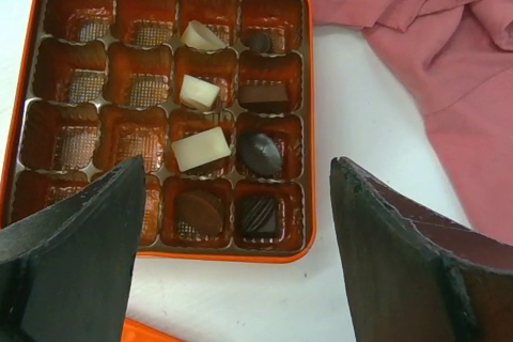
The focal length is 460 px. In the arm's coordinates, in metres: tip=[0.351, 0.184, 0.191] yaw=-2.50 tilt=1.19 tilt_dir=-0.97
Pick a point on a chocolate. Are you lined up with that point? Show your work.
Chocolate: pixel (258, 149)
Going straight down, the gripper lands at: (215, 210)
Gap right in the image ~ 0.028 m
Gap up in the image ~ 0.040 m
Image right, in the arm's axes = (cos(yaw), sin(yaw)) = (cos(-2.50), sin(-2.50)) = (-0.801, -0.598)
Image up, in the arm's axes = (-sin(yaw), cos(yaw)) = (0.598, -0.801)
Move = gap right * image right + gap up * image up = 0.028 * (-0.801, -0.598) + 0.040 * (0.598, -0.801) = (0.001, -0.049) m
Target = tip + move = (0.351, 0.184) + (0.001, -0.049) = (0.352, 0.135) m
Distance to move = sqrt(0.001**2 + (-0.049)**2) = 0.049 m
Lined up (within 0.02 m)? 0.049 >= 0.02, so no
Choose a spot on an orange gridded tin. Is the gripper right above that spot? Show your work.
Orange gridded tin: pixel (100, 111)
Going straight down, the gripper lands at: (215, 210)
Gap right in the image ~ -0.076 m
Gap up in the image ~ 0.063 m
Image right, in the arm's axes = (cos(yaw), sin(yaw)) = (cos(-2.50), sin(-2.50)) = (-0.801, -0.598)
Image up, in the arm's axes = (-sin(yaw), cos(yaw)) = (0.598, -0.801)
Move = gap right * image right + gap up * image up = -0.076 * (-0.801, -0.598) + 0.063 * (0.598, -0.801) = (0.099, -0.005) m
Target = tip + move = (0.351, 0.184) + (0.099, -0.005) = (0.450, 0.179) m
Distance to move = sqrt(0.099**2 + (-0.005)**2) = 0.099 m
Lined up (within 0.02 m)? 0.099 >= 0.02, so no
